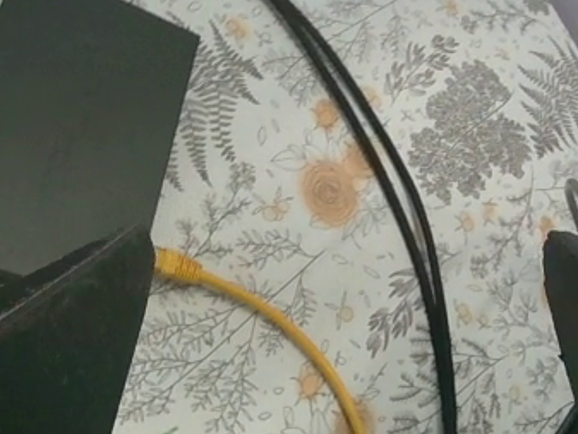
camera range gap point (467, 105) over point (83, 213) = 0.204 m
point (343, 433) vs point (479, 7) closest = point (343, 433)
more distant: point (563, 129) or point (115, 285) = point (563, 129)
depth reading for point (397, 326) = 0.432 m
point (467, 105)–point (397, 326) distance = 0.201 m
